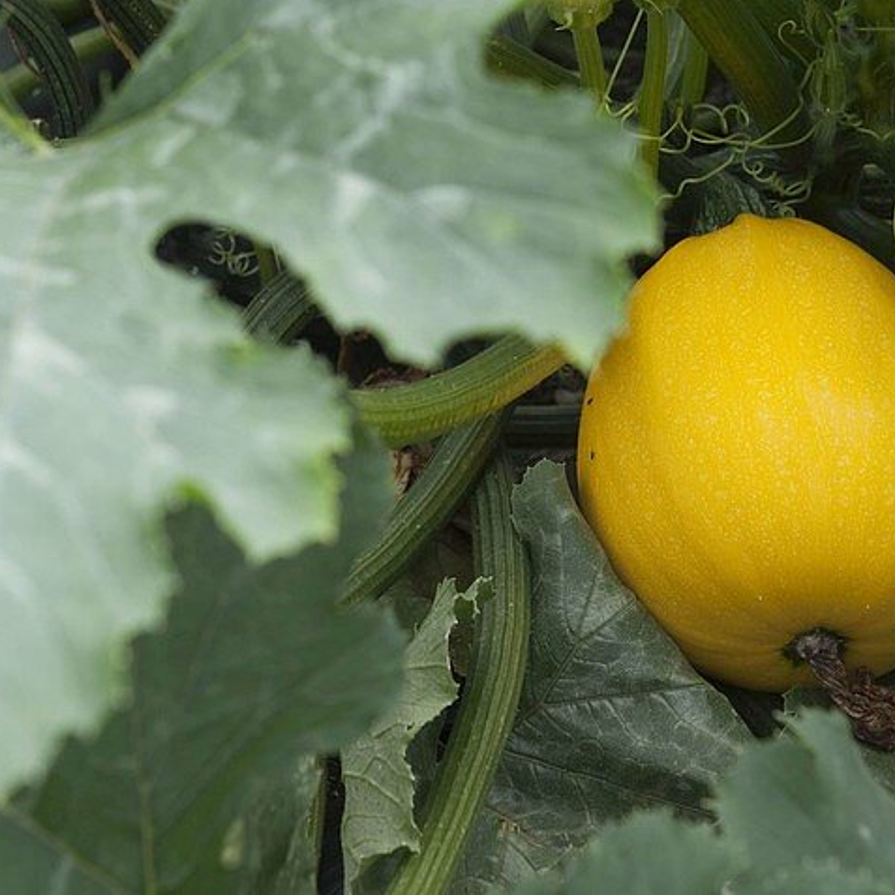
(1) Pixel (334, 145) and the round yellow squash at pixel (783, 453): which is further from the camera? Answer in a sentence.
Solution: The farther one is the round yellow squash at pixel (783, 453).
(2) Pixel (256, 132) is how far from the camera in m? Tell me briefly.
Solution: Estimated at 0.856 meters.
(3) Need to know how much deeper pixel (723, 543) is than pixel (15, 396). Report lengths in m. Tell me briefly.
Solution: By about 0.298 meters.
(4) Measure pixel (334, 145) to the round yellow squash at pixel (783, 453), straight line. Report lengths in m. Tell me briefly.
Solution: Roughly 0.309 meters.
